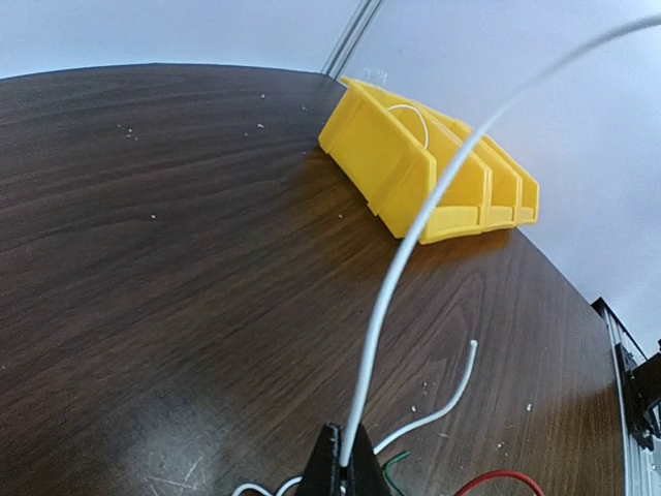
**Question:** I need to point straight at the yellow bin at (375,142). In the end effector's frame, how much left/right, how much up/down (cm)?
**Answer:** right by 2.9, then up by 5.9

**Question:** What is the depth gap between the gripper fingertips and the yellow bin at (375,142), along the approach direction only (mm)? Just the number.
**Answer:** 251

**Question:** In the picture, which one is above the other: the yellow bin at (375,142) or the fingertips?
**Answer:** the yellow bin at (375,142)

